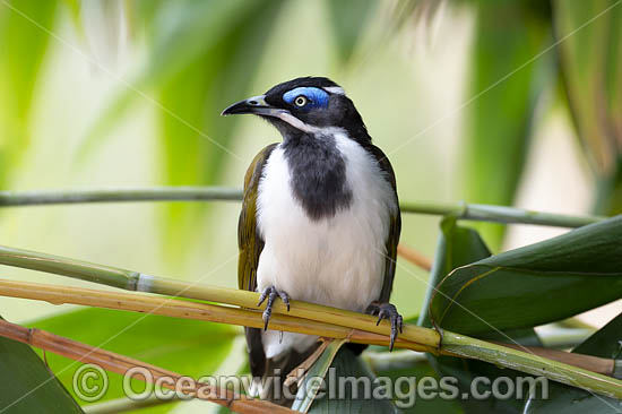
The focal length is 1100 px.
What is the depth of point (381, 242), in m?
0.660
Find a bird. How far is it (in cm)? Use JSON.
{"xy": [314, 217], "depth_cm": 62.9}
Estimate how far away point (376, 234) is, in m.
0.651
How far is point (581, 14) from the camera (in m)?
0.737
